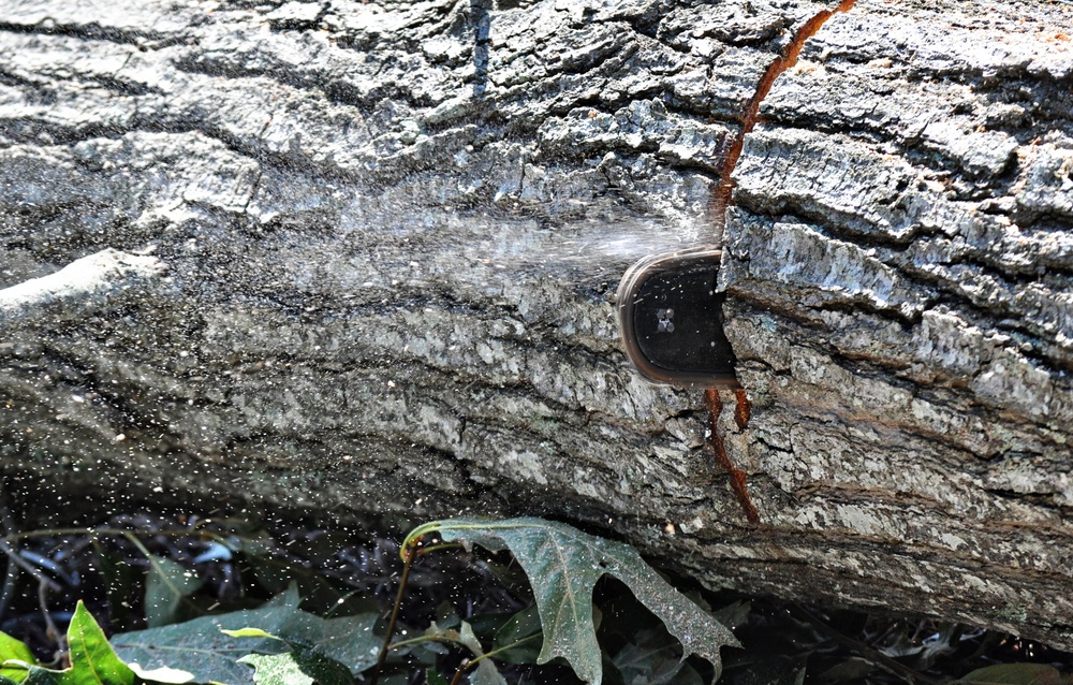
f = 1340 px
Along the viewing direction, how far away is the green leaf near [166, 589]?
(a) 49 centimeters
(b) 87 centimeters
(b) 87 centimeters
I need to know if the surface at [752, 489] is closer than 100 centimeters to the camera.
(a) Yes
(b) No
(a) Yes
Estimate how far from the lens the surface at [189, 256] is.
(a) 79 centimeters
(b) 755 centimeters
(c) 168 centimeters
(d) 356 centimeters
(a) 79 centimeters
